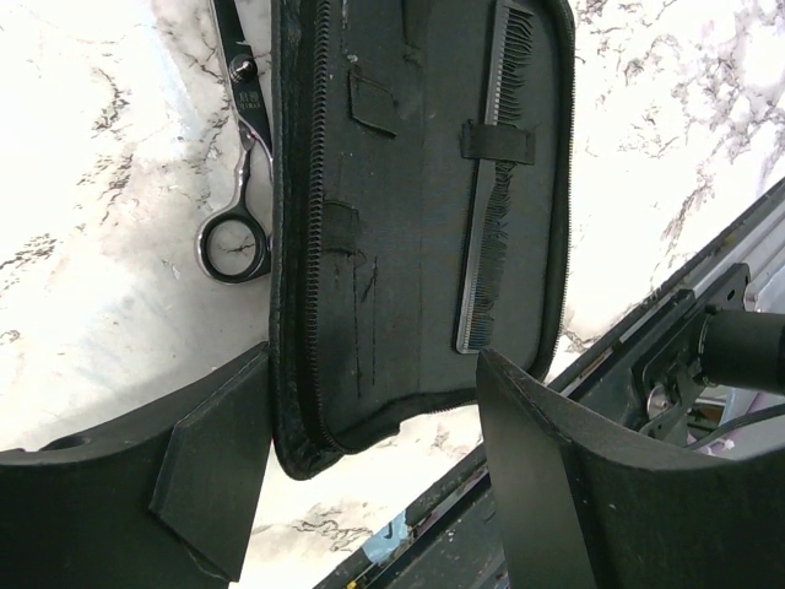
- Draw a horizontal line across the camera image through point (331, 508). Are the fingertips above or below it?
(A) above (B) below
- (A) above
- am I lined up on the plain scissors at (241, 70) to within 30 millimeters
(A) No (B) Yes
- (A) No
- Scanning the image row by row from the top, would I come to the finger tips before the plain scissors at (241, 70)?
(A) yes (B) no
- (B) no
